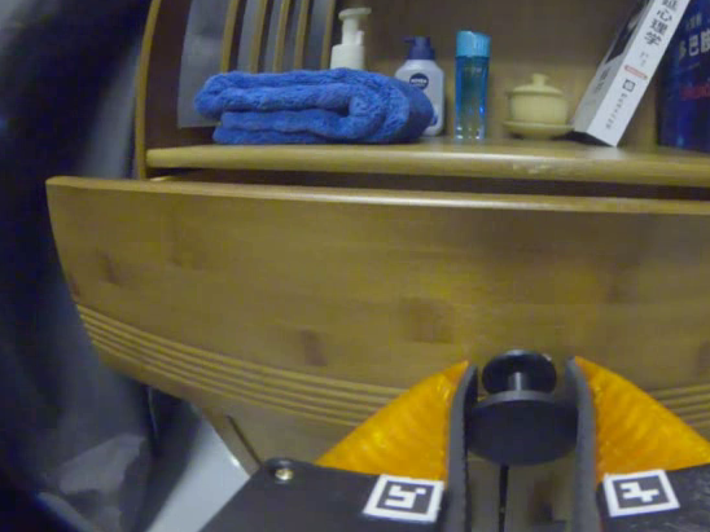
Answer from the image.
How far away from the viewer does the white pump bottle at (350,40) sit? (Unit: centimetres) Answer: 46.4cm
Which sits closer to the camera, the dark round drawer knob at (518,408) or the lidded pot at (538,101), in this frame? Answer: the dark round drawer knob
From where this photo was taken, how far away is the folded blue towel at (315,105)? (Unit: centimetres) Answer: 27.8cm
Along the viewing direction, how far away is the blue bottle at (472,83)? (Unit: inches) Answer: 16.6in
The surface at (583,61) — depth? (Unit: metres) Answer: 0.429m
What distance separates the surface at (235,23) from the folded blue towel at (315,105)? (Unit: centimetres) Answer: 16.5cm
